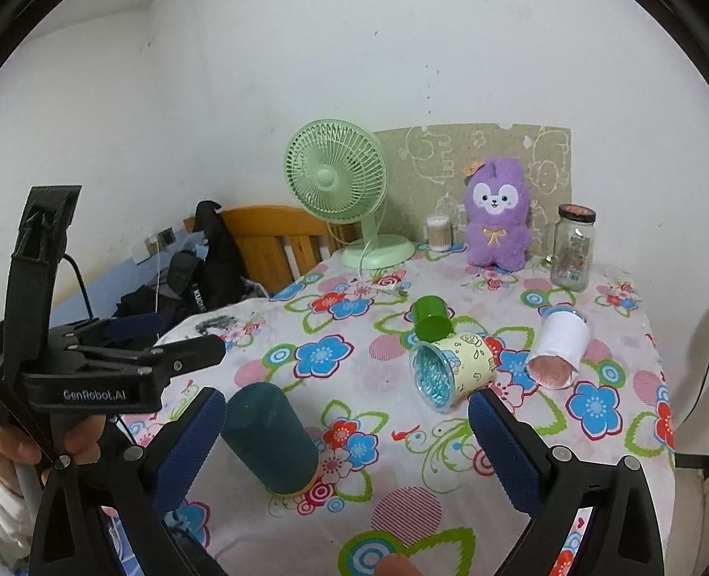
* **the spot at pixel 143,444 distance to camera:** 11.0 inches
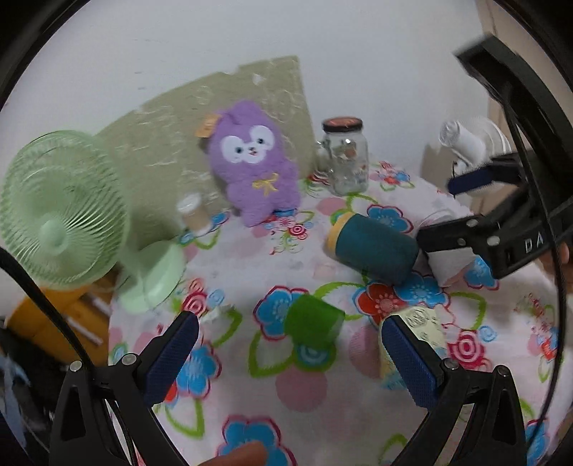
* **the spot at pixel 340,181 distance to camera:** 14.9 inches
